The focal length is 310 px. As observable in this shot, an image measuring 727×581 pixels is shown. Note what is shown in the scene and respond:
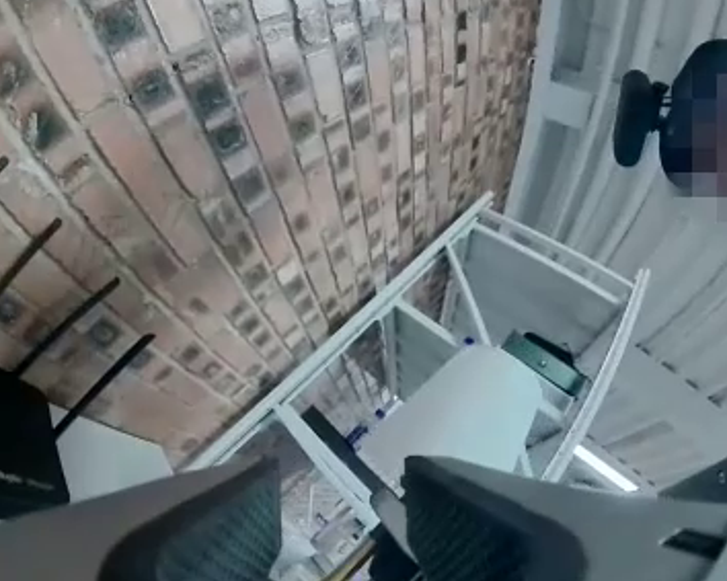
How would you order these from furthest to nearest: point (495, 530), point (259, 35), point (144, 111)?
point (259, 35)
point (144, 111)
point (495, 530)

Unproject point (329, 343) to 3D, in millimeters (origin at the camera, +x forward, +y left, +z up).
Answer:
(803, 89, -141)

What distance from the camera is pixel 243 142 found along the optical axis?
407 millimetres

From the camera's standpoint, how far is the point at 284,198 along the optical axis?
1.703ft

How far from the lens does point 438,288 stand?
1.388 metres

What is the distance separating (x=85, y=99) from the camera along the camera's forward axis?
23.0cm

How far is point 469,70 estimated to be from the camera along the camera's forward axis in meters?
0.716

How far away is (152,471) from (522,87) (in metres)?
1.595

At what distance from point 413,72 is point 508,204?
46.20 inches

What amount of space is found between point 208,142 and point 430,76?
525mm

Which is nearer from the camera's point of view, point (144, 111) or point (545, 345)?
point (144, 111)

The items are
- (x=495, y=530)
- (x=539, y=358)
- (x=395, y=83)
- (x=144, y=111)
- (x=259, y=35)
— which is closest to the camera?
(x=495, y=530)

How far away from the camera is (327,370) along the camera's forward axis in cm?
99.1

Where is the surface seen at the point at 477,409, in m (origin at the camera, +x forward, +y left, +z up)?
(0.274, -0.108, -0.111)

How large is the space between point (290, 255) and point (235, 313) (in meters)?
0.157

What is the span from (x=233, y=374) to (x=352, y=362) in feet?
1.727

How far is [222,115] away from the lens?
0.364 metres

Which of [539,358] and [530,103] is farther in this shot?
[530,103]

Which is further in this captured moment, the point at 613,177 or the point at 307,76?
the point at 613,177

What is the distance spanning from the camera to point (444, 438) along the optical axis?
0.835 ft

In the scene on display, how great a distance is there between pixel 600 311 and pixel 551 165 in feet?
4.204

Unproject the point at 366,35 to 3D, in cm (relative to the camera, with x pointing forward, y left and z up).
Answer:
(45.3, -1.2, 44.1)

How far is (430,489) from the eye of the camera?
0.274 feet
